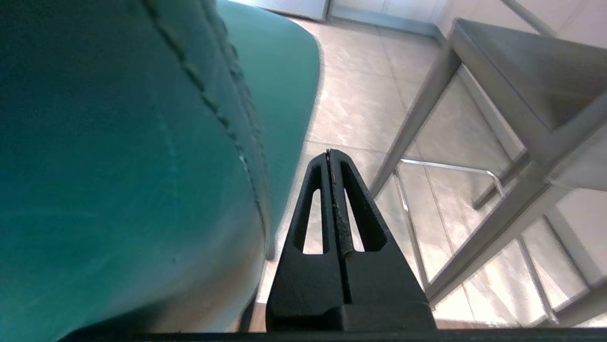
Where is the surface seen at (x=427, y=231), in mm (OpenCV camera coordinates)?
(404, 196, 1001)

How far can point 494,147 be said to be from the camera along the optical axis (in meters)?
1.408

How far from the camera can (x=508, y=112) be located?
49.5 centimetres

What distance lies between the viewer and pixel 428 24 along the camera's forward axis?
204.7 cm

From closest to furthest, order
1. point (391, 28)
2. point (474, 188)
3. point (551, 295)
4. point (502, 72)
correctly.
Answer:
point (502, 72) → point (551, 295) → point (474, 188) → point (391, 28)

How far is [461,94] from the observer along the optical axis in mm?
1678

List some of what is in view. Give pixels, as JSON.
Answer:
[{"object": "teal stool", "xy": [118, 156]}]

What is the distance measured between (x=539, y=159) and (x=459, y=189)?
0.797 m

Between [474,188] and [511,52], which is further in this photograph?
[474,188]

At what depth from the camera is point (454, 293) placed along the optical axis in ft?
2.862

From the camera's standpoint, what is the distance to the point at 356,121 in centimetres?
133.1

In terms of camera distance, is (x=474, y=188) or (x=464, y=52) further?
(x=474, y=188)

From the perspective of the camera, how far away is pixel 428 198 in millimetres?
1102

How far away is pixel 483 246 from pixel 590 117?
248 millimetres

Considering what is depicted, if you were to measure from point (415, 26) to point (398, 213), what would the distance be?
1585 millimetres

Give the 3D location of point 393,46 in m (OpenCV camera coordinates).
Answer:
(0.562, -0.789, 1.924)

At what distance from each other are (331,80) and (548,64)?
1.044m

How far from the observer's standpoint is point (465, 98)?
166.1 cm
